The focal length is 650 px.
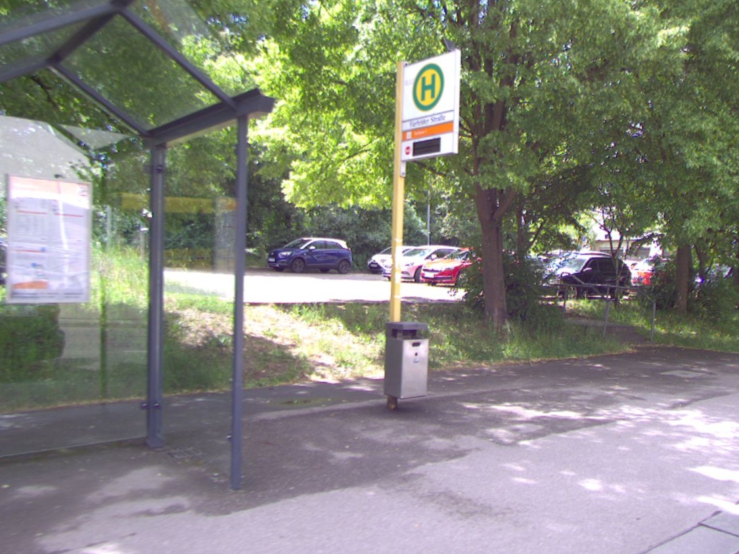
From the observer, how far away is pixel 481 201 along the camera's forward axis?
13129 millimetres

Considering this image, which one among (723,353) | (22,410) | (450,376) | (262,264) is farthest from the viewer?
(262,264)

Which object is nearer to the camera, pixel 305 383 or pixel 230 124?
pixel 230 124

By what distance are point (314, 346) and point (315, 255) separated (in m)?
20.0

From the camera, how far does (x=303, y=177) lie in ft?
52.7

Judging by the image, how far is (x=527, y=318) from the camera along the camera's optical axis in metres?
13.9

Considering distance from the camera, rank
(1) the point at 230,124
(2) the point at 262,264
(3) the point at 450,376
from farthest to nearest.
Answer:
(2) the point at 262,264
(3) the point at 450,376
(1) the point at 230,124

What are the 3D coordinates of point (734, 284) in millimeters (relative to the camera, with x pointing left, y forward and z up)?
(-10994, 19262, -210)

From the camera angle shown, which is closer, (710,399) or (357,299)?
(710,399)

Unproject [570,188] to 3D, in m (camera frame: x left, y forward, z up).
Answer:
(-4.11, 13.19, 1.74)

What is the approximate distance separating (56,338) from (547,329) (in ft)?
31.1

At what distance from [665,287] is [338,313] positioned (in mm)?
11475

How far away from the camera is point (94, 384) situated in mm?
7178

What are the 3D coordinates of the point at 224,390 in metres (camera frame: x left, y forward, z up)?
(1.63, 7.38, -1.24)

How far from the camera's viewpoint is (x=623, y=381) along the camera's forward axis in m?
8.65

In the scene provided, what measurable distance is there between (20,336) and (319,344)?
3.88m

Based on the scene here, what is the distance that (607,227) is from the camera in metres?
17.3

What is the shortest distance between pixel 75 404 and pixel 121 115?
3040 millimetres

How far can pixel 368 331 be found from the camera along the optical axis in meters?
11.5

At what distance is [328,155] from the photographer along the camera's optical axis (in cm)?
1549

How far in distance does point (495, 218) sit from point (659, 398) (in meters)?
6.29

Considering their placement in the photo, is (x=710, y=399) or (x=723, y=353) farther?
(x=723, y=353)

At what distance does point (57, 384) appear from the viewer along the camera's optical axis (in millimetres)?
6915
